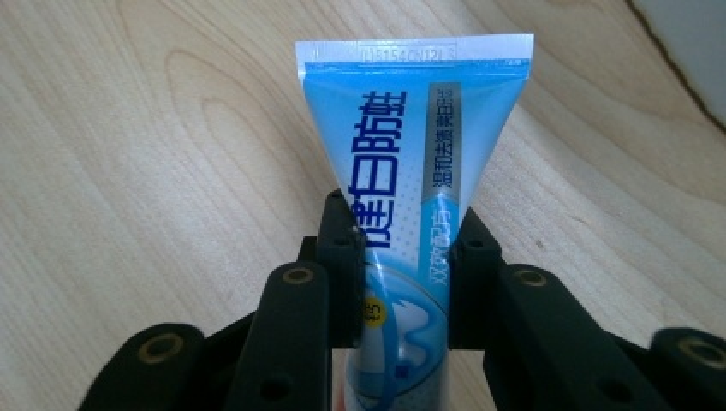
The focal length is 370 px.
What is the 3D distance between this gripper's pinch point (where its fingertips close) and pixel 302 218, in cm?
3.1

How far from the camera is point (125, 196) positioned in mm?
123

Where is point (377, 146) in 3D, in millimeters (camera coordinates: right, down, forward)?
(3, -12, 79)

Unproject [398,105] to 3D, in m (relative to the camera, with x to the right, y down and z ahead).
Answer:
(0.008, -0.022, 0.081)

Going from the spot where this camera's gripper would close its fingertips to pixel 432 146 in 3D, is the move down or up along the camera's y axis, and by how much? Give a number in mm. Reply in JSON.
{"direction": "up", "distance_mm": 19}

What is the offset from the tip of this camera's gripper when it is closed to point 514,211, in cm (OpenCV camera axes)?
(4.2, -0.4, 1.2)

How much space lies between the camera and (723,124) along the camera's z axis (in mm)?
127

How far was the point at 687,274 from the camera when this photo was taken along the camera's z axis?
123mm

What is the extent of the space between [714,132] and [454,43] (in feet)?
0.367

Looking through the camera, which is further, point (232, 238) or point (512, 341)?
point (232, 238)

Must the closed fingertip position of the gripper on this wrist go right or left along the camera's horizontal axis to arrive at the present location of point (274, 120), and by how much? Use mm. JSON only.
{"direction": "left", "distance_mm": 38}

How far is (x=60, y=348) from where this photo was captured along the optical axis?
4.69 inches

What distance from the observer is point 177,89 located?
0.416 ft

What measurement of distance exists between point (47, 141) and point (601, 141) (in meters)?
0.189

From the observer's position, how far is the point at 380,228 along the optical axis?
0.249 ft

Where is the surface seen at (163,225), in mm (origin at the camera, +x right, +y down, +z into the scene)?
(-66, 7, 123)

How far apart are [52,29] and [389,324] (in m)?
0.151

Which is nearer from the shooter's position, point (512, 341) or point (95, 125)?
point (512, 341)

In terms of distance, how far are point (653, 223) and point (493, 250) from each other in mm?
89

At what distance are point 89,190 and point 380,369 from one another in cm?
11.3

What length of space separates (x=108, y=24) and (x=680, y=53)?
0.194 metres

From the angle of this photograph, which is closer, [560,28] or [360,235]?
[360,235]

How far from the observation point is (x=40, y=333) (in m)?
0.119

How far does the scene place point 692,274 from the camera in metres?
0.123

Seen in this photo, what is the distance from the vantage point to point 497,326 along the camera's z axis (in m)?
0.070
